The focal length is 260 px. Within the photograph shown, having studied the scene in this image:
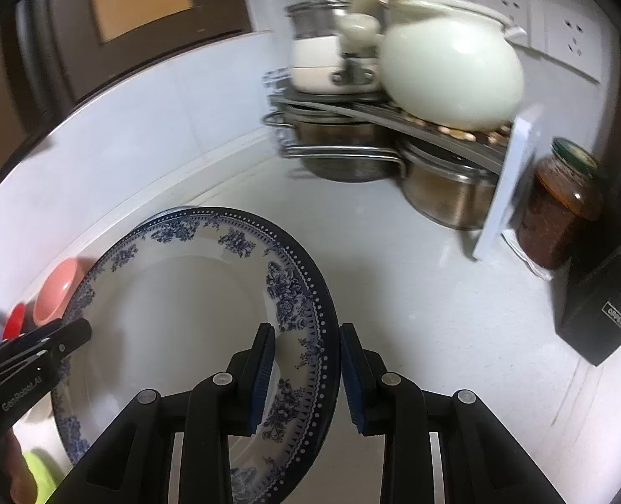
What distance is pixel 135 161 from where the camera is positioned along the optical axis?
0.318 meters

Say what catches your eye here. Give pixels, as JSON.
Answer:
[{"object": "black box", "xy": [599, 308]}]

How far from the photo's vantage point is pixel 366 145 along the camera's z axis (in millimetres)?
309

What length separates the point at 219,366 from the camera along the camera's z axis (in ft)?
0.418

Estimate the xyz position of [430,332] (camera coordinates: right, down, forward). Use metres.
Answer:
(0.106, 0.070, 0.203)

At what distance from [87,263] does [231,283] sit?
0.373 meters

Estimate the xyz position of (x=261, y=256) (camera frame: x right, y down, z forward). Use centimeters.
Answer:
(-2.9, 0.3, 15.2)

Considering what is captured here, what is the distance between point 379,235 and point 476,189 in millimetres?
123

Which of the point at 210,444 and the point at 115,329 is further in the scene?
the point at 115,329

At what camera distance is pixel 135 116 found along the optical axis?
0.279 meters

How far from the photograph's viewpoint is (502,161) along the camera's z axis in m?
0.160

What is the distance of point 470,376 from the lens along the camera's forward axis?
0.167 metres

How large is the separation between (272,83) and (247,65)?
0.056m

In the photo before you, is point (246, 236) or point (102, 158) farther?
point (102, 158)

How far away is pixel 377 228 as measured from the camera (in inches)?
11.69

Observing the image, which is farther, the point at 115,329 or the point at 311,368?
the point at 115,329

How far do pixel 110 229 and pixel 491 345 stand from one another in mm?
528

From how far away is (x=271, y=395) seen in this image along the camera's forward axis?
0.107 m
